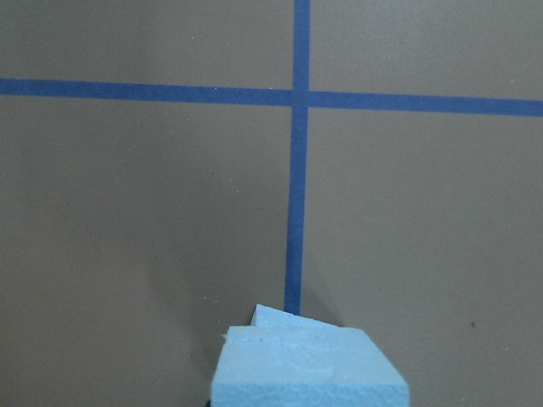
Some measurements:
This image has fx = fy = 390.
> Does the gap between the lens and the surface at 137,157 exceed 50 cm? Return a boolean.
False
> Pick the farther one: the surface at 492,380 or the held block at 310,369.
The surface at 492,380
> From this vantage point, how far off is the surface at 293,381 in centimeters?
11.0 cm
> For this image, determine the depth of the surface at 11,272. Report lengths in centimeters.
23.8 cm
